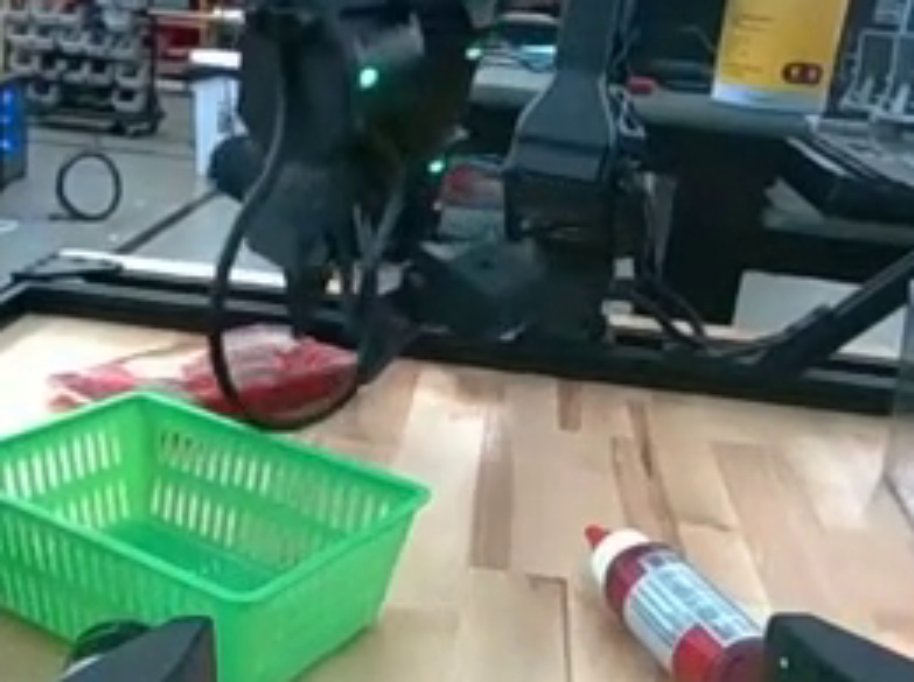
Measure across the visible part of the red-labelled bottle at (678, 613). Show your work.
Physical size ≈ 3.3 cm
Endpoints: (645, 647), (710, 582)
Size in the image = √((710 - 645)² + (647 - 582)²) = 92 px
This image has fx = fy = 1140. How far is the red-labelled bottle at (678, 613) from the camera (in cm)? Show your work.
Depth = focal length × physical size / size in the image = 1140 × 3.3 / 92 = 40.9 cm
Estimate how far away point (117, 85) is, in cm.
470.0
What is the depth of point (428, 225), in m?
0.557
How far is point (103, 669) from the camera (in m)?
0.091
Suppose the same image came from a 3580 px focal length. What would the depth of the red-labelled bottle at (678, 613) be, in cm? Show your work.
Depth = focal length × physical size / size in the image = 3580 × 3.3 / 92 = 128.4 cm
